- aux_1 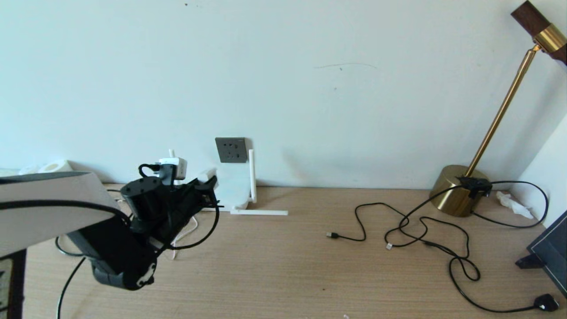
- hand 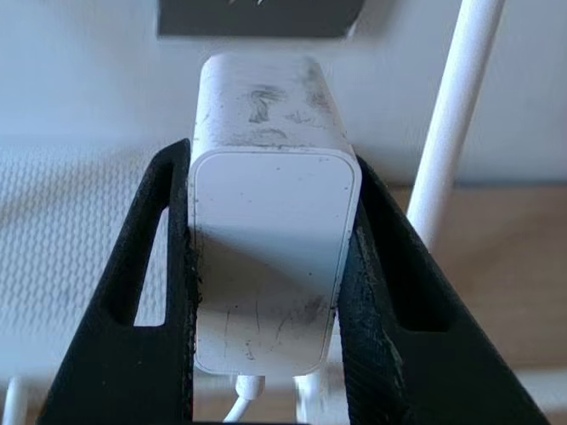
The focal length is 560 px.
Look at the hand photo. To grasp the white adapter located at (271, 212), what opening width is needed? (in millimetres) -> 30
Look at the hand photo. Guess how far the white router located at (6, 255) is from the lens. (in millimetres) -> 251
